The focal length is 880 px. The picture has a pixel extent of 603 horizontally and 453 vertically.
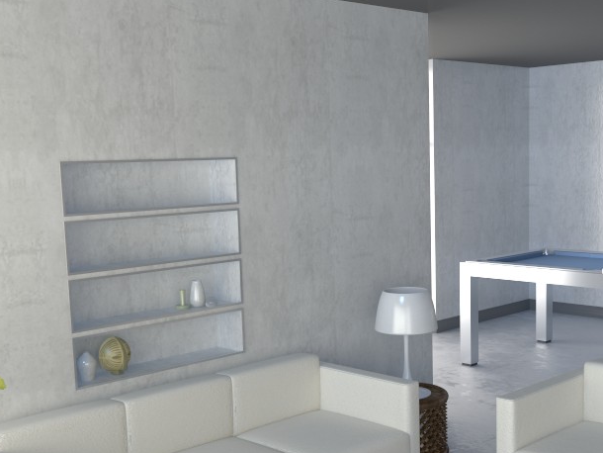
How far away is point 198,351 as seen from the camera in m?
4.51

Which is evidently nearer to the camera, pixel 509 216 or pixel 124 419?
pixel 124 419

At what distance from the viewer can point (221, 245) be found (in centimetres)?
452

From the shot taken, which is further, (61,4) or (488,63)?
(488,63)

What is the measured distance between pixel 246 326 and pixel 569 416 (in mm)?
1651

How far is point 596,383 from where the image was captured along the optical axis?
160 inches

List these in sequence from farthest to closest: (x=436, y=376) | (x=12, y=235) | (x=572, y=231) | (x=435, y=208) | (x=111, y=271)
(x=572, y=231)
(x=435, y=208)
(x=436, y=376)
(x=111, y=271)
(x=12, y=235)

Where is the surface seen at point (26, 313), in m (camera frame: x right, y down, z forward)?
(-1.14, 0.36, 3.68)

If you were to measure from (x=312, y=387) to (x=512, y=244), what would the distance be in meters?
4.91

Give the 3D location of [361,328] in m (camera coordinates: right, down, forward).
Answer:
(0.35, 0.59, 5.03)

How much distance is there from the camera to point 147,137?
4043mm

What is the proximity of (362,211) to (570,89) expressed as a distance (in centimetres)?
445

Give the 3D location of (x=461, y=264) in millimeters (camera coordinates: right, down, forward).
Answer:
(1241, 295, 6752)

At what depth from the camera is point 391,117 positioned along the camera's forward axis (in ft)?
16.9

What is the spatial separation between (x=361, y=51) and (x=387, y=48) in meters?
0.23

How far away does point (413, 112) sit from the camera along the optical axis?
527 centimetres

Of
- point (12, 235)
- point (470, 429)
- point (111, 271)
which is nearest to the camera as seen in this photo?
point (12, 235)

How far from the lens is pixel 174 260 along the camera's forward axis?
13.6ft

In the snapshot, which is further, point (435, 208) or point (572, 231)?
point (572, 231)

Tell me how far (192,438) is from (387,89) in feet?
7.58

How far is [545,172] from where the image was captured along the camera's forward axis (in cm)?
887

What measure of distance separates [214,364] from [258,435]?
450 millimetres

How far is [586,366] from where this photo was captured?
410cm
